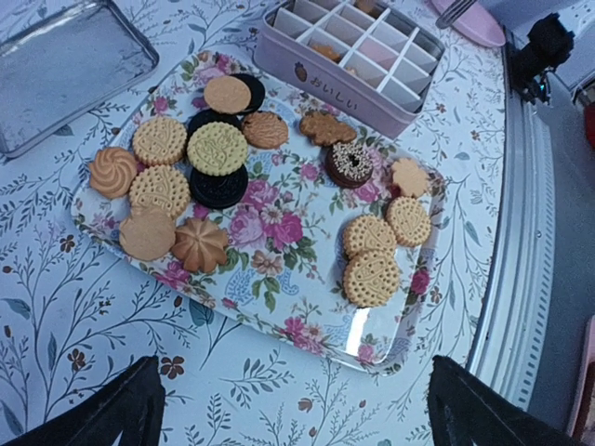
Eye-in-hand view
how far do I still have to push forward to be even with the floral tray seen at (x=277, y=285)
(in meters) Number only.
0.131

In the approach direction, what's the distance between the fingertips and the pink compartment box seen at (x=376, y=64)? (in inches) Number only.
10.3

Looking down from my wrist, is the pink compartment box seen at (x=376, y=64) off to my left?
no

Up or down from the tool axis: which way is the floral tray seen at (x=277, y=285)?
down

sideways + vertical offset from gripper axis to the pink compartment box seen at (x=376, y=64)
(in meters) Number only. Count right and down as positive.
0.081, -0.104

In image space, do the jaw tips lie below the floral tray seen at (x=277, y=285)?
yes

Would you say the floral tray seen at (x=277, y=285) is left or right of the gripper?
left

